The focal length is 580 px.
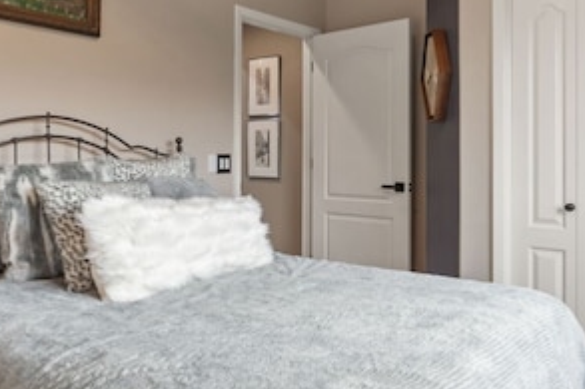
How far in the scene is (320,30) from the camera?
442cm

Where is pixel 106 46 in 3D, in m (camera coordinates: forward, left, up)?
(2.98, 0.98, 0.78)

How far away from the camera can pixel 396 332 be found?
146cm

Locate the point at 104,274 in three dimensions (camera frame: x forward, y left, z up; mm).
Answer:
(1767, 579, -242)

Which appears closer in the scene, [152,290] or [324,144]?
[152,290]

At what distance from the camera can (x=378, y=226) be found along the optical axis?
404cm

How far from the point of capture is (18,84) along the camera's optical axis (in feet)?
8.58

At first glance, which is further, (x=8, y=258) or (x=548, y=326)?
(x=8, y=258)

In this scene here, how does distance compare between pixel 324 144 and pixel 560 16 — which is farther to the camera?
pixel 324 144

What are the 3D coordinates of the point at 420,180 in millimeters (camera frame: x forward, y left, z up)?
(3972, -857, 103)

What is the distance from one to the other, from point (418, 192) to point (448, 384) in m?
2.86

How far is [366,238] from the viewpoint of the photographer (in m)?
4.11

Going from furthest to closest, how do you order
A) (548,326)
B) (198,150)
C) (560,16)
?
(198,150) → (560,16) → (548,326)

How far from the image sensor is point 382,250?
159 inches

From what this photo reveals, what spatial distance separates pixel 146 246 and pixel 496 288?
1.14m

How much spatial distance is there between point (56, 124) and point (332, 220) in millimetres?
2139

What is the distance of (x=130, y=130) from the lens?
10.2 ft

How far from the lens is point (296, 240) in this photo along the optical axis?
16.2 ft

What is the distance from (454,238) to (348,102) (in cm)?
133

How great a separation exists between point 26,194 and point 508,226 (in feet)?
7.52

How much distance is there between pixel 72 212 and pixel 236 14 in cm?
218

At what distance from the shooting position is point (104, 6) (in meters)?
2.96

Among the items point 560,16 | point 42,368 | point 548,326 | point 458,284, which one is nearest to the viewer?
point 42,368
